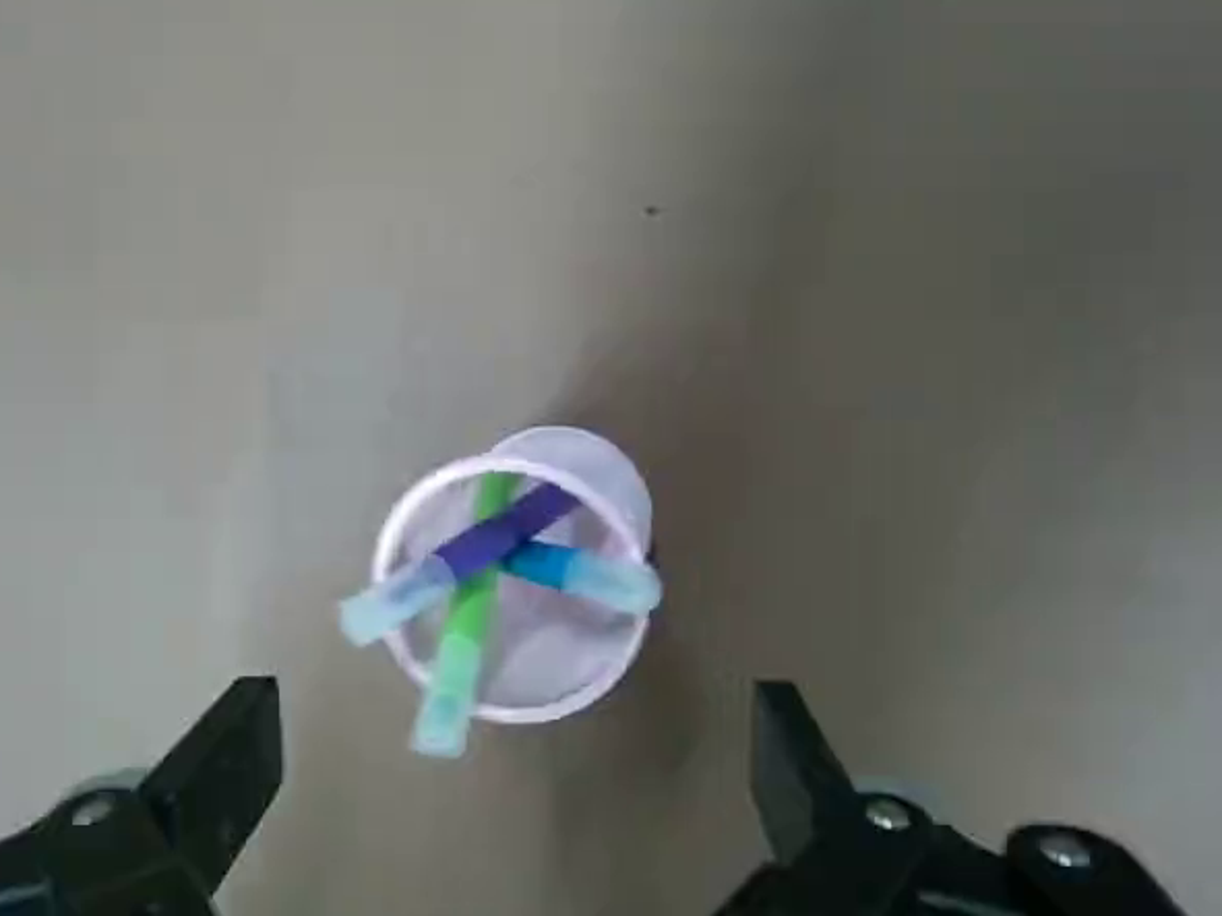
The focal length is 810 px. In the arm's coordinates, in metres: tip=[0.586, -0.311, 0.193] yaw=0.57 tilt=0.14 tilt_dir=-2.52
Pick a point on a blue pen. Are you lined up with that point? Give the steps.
Blue pen: pixel (627, 586)
Spot straight below the gripper: (589, 544)
Offset right in the image ≈ 0.013 m
Offset up in the image ≈ -0.009 m
Image right, in the arm's axes = (cos(yaw), sin(yaw)) = (cos(0.57), sin(0.57)) = (0.842, 0.540)
Image up, in the arm's axes = (-sin(yaw), cos(yaw)) = (-0.540, 0.842)
Move = offset right × image right + offset up × image up = 0.013 × (0.842, 0.540) + (-0.009) × (-0.540, 0.842) = (0.016, -0.001) m
New position = tip + move = (0.586, -0.311) + (0.016, -0.001) = (0.602, -0.312) m
Distance to move = √(0.016² + (-0.001)²) = 0.016 m
Lined up (within 0.02 m)? 0.016 < 0.02, so yes
